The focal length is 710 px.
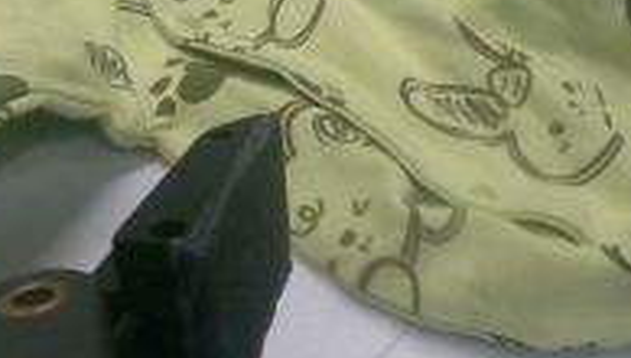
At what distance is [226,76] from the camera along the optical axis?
247mm

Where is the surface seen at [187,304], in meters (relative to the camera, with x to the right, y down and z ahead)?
(-0.013, 0.014, 0.079)

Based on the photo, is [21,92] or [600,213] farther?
[600,213]

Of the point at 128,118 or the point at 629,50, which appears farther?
the point at 629,50

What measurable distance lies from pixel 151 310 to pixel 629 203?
202mm

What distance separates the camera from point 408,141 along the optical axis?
9.12 inches

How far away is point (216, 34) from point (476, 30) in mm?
99

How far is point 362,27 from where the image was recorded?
0.270m

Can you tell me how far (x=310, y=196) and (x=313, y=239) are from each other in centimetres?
1.4

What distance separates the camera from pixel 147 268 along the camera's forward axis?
0.257ft

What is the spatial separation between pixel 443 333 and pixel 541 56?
0.129 m

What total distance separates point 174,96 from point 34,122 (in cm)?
4.3

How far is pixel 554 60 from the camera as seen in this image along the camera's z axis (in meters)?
0.282

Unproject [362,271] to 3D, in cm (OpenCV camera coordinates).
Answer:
(1.5, 2.8, 21.0)

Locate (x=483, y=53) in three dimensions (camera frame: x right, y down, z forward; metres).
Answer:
(0.066, -0.049, 0.273)

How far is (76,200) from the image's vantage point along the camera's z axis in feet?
0.736

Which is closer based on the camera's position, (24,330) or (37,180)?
(24,330)

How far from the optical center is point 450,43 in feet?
0.898

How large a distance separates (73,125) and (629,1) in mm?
217

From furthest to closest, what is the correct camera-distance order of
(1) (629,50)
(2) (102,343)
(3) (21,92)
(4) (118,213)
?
(1) (629,50), (4) (118,213), (3) (21,92), (2) (102,343)

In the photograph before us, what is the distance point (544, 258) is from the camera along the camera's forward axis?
19.6 centimetres

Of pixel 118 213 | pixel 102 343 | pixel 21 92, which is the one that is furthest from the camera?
pixel 118 213

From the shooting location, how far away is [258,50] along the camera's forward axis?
255 mm
